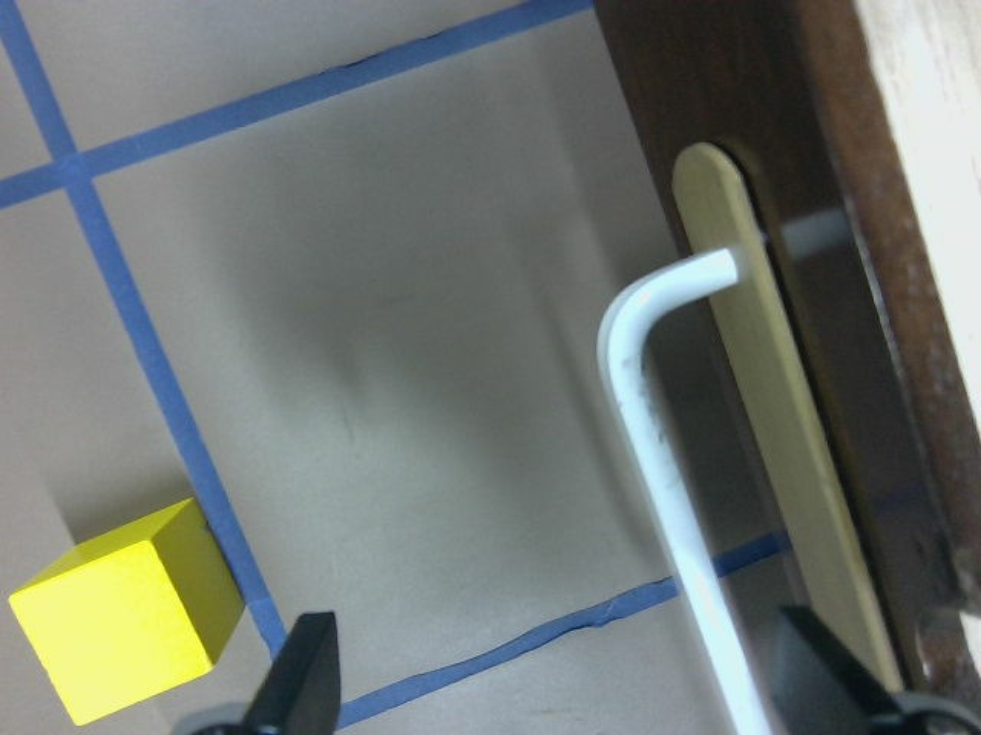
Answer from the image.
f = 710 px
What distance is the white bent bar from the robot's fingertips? 3.2 in
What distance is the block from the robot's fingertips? 6.1 in
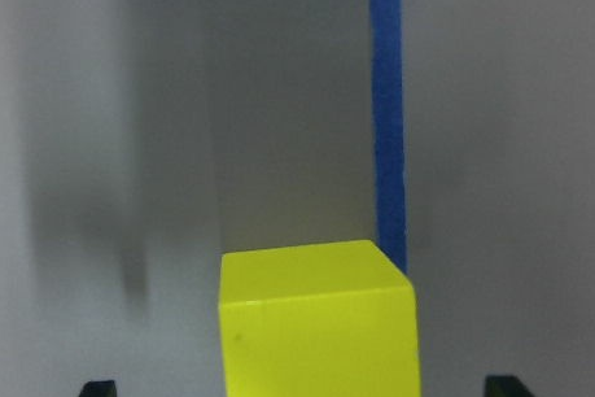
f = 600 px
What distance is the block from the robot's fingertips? 1.0 in
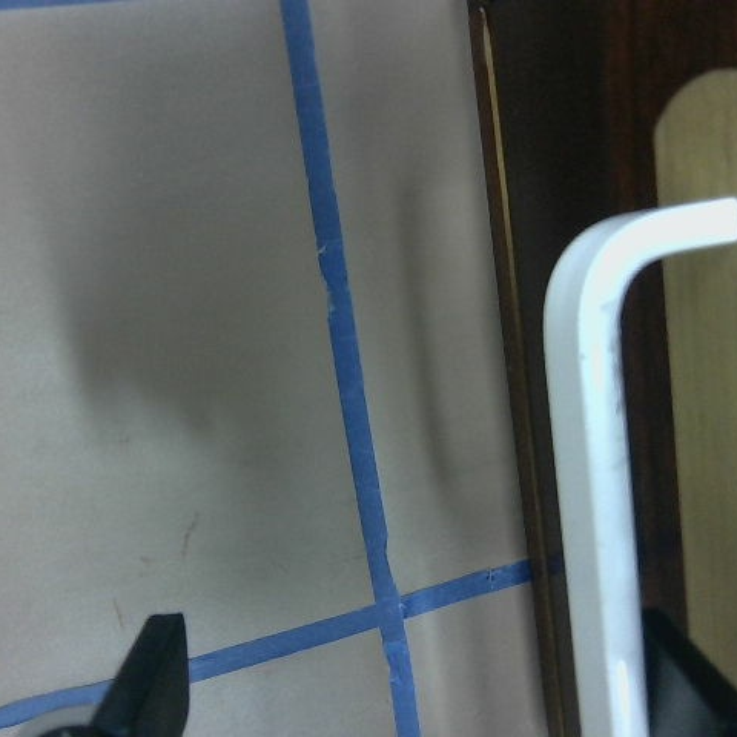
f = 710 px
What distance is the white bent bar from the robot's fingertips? 3.4 in
